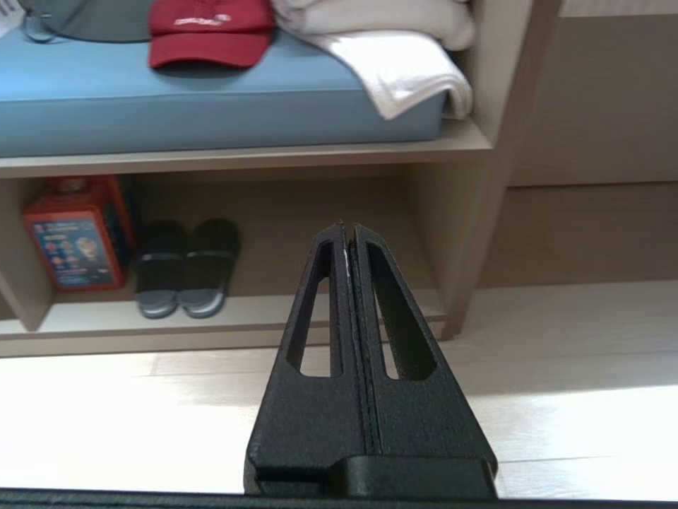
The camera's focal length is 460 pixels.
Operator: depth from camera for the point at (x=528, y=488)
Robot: Somewhere near 73.1 centimetres.
